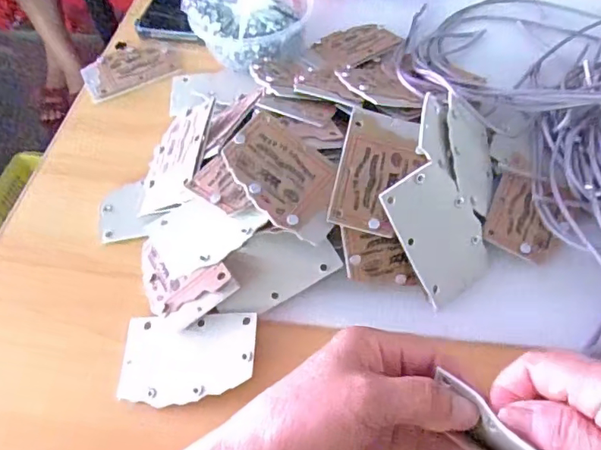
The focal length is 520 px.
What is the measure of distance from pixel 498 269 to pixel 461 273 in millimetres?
26

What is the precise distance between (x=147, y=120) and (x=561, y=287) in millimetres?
353

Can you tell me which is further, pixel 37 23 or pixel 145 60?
pixel 37 23

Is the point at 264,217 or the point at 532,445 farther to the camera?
the point at 264,217

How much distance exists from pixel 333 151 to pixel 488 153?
12.4 cm

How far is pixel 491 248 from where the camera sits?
0.347 metres

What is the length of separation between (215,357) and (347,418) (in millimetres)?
110

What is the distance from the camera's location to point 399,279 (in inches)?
13.31

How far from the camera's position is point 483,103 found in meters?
0.413

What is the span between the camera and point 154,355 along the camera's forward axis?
0.330 meters

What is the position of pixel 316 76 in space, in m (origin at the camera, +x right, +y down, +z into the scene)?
(0.012, -0.116, 0.407)

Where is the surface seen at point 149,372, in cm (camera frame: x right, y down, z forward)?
(-9.4, 9.2, 32.5)

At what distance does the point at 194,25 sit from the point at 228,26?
32 mm

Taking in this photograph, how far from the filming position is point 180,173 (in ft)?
1.202

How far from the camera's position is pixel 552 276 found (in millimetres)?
338

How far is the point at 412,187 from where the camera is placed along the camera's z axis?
31.9 cm

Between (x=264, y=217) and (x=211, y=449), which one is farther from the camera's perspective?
(x=264, y=217)

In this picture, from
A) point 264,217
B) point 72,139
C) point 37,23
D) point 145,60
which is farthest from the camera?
point 37,23

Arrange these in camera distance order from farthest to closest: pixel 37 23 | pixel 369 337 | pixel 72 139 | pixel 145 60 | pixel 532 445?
pixel 37 23
pixel 145 60
pixel 72 139
pixel 369 337
pixel 532 445

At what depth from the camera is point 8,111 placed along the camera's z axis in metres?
1.825

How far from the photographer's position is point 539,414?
23.6cm

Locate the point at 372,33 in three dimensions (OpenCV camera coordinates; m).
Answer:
(0.067, -0.178, 0.485)

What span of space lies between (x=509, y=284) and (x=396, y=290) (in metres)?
0.074
